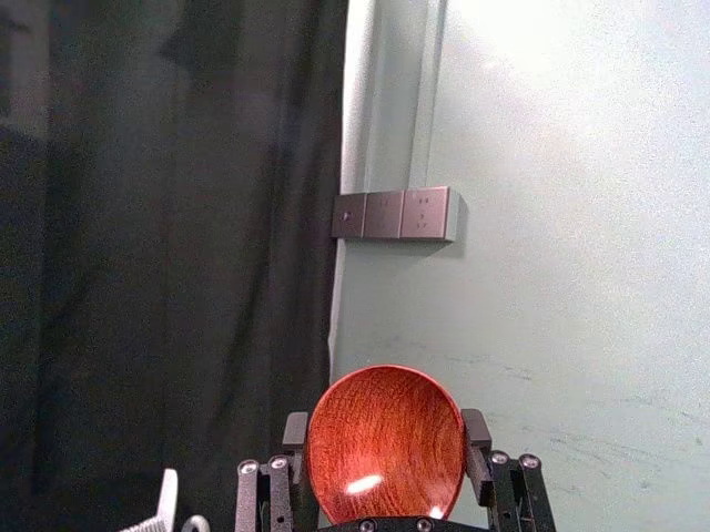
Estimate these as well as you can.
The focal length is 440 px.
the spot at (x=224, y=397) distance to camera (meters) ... 0.832
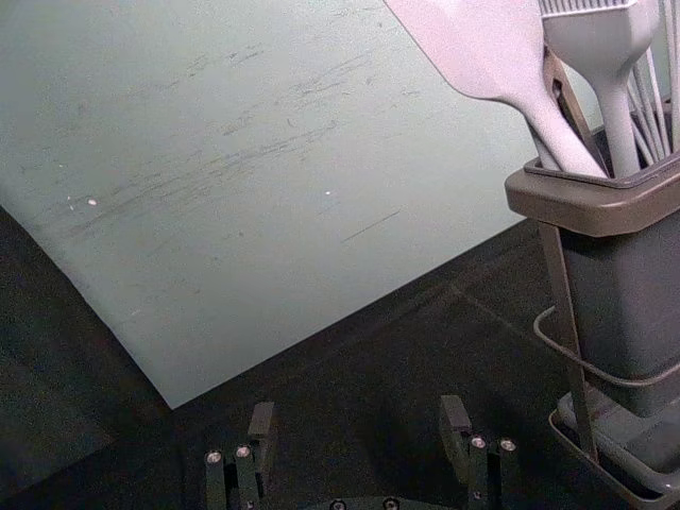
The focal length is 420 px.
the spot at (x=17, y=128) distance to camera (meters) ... 0.538
